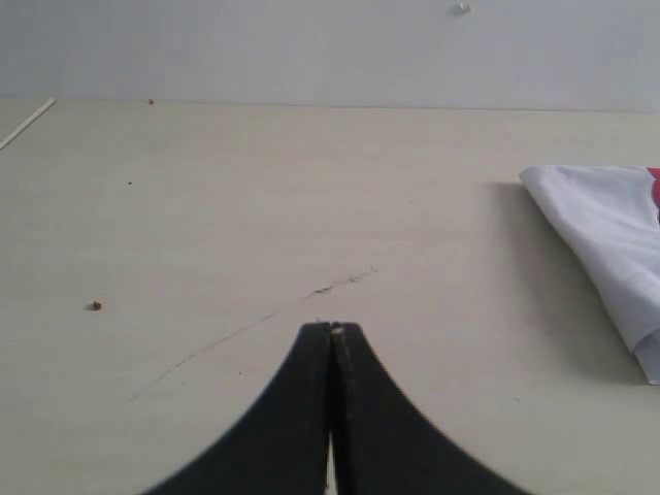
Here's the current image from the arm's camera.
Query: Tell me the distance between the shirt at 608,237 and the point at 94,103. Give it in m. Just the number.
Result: 0.621
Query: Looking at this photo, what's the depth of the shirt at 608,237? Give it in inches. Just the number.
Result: 15.9
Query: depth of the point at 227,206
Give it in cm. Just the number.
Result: 47.8
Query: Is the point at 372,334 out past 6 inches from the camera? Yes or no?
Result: Yes.
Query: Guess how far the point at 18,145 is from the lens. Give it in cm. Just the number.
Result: 57.6
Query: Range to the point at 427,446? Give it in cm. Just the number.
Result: 7.0
